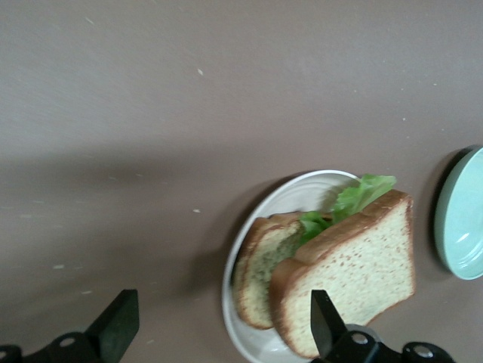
In the photo, does the blue plate seen at x=458, y=215 appear to the left of the hand?
Answer: No
If the end effector travels 70 centimeters straight along where it's pointed, does it stop short of the blue plate seen at x=458, y=215?
Answer: No
how much further forward from the gripper tips to the bread slice seen at x=359, y=260
Answer: About 7.7 centimeters
For alignment with the bread slice seen at x=359, y=260, is a left correction of the hand required?
Answer: No
